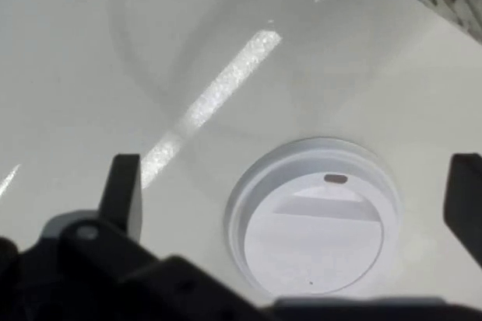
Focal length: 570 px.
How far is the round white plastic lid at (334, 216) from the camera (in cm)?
29.3
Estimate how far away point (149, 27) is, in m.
0.26
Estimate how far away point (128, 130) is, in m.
0.28
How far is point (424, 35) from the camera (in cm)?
26.6
